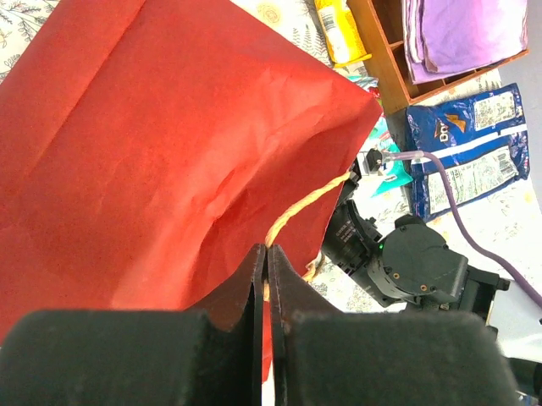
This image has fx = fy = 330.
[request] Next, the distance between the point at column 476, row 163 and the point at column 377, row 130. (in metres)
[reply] 0.219 metres.
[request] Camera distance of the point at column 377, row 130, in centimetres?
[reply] 45.9 centimetres.
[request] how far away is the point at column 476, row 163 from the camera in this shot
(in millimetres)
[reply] 549 millimetres.
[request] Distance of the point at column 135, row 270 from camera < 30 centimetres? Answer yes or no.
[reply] Yes.
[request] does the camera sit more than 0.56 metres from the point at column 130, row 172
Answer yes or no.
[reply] No.
